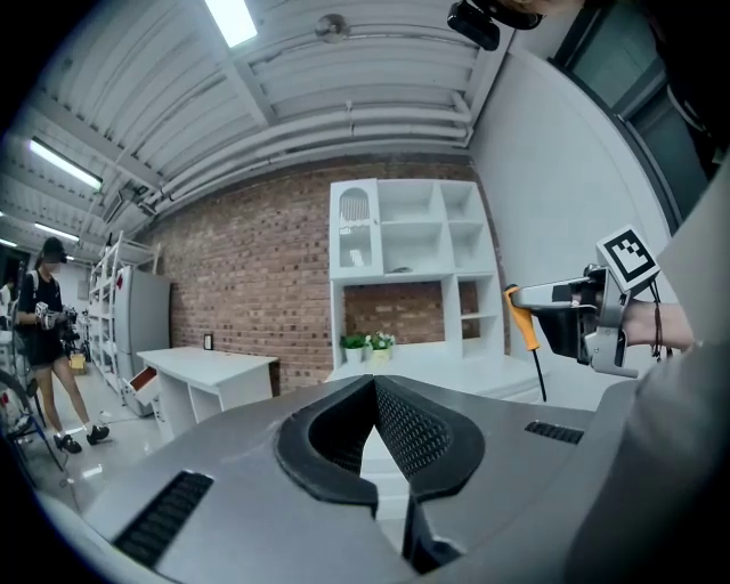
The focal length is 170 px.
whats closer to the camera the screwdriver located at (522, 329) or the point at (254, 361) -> the screwdriver located at (522, 329)
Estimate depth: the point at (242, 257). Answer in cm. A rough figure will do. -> 134 cm
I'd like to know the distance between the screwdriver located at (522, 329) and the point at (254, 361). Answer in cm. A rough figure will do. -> 144 cm
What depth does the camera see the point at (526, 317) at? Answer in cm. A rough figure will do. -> 19 cm
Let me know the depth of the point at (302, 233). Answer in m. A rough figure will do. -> 1.33 m
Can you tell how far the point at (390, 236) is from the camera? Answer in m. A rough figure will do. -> 1.16 m
